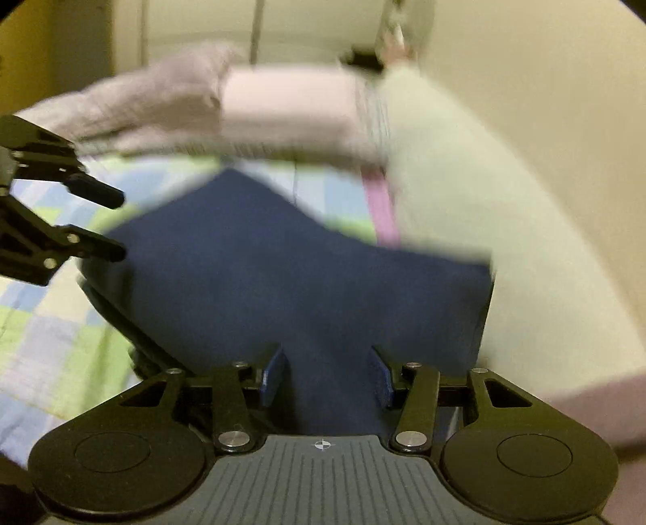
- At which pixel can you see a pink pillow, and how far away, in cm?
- (286, 109), 69.9 centimeters
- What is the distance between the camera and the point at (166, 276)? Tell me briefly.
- Looks like 18.3 centimeters.
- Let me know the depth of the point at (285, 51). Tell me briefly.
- Looks like 167.6 centimeters.
